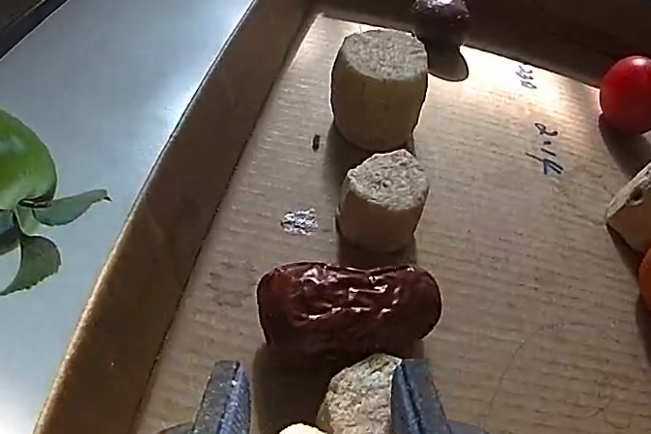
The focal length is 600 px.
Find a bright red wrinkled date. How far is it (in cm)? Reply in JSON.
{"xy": [321, 309], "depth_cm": 13.0}
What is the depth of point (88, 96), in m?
0.184
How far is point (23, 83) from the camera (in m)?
0.171
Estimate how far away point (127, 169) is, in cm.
17.9
